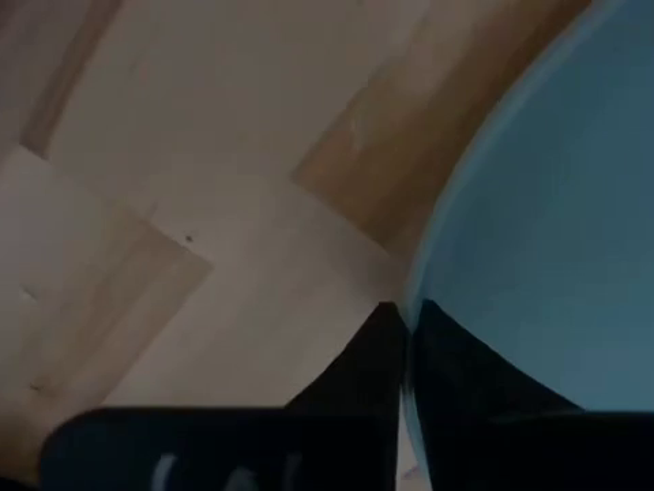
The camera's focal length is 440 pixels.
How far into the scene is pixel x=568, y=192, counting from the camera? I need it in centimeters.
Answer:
I'd say 9.8 centimeters.
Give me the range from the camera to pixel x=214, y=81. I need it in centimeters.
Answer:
Close to 8.8 centimeters.
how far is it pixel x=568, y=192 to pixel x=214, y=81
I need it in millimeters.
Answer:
Estimated: 81 millimeters.
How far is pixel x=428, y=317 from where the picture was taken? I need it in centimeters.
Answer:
9.2 centimeters.
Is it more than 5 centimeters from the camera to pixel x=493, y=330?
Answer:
Yes
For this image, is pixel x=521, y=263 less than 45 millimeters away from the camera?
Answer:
No
